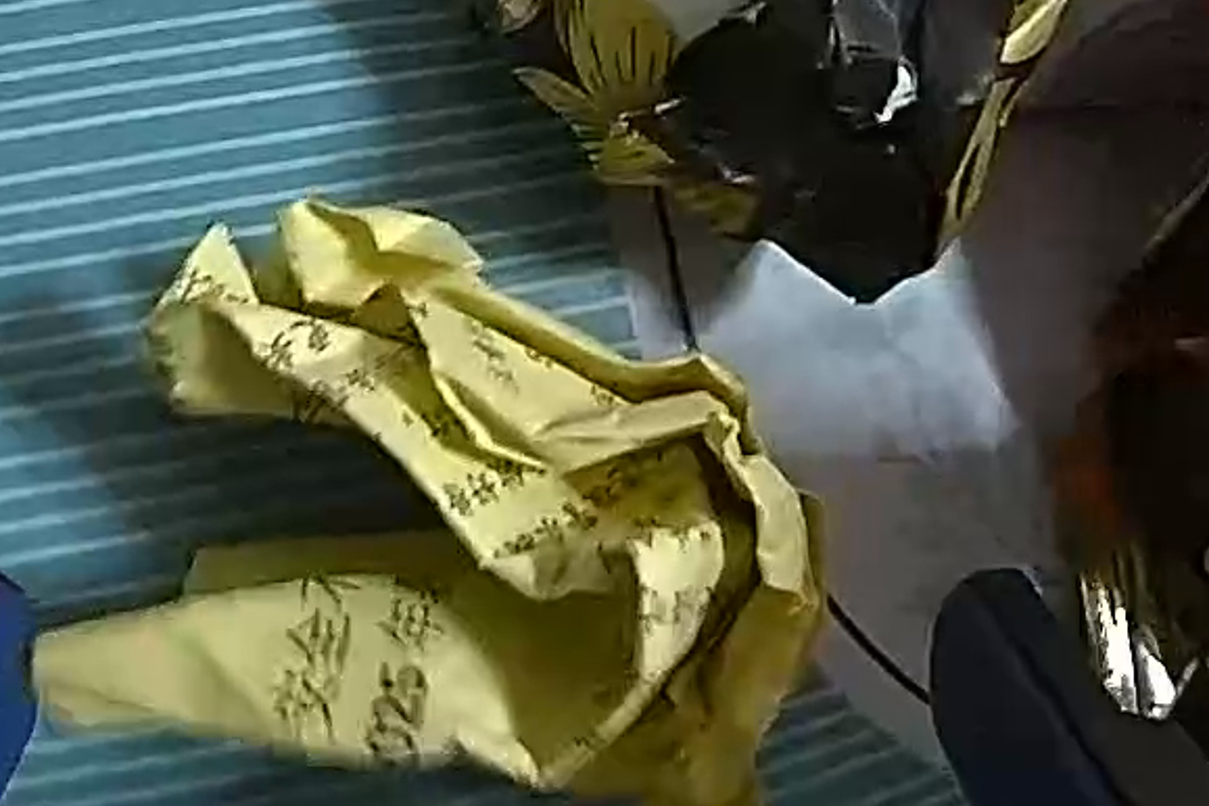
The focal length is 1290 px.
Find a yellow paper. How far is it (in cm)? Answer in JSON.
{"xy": [491, 646], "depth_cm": 11.6}
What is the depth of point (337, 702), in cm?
11.3
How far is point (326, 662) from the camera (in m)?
0.114
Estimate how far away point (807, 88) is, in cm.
12.5
